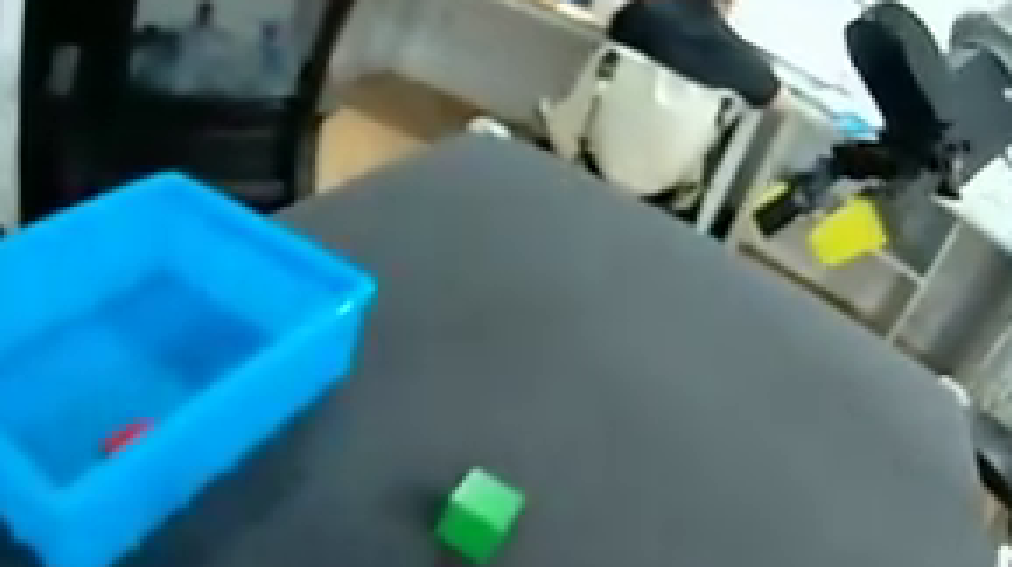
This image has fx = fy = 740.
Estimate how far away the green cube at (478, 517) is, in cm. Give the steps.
True size ≈ 4.3 cm
Opposite edges: (460, 554), (498, 479)
Apparent size = √((498 - 460)² + (554 - 479)²) = 84 px
Distance from the camera = focal length × true size / apparent size = 740 × 4.3 / 84 = 37.9 cm
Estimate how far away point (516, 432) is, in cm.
45.6
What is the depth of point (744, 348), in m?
0.627
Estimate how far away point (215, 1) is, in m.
1.000
